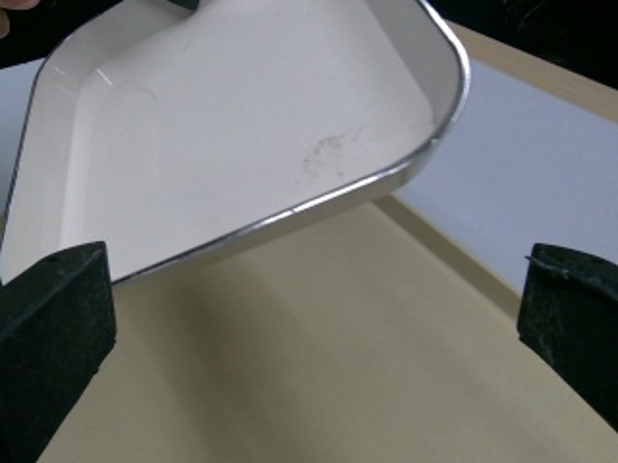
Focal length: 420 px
| the beige tray @ (333, 386) rearward offset from the dish @ (228, 124) | 4.7 cm. |
| measured depth of the spot at (601, 317) | 7.4 cm. |
| the dish @ (228, 124) / the spot at (76, 222) distance | 7.1 cm. |
| the spot at (483, 257) or the spot at (76, 222) in front | The spot at (76, 222). |
| the spot at (574, 66) or the spot at (51, 379) farther away | The spot at (574, 66). |
| the spot at (223, 29) distance from lens | 18.5 cm. |
| the spot at (151, 346) distance from lens | 20.8 cm. |
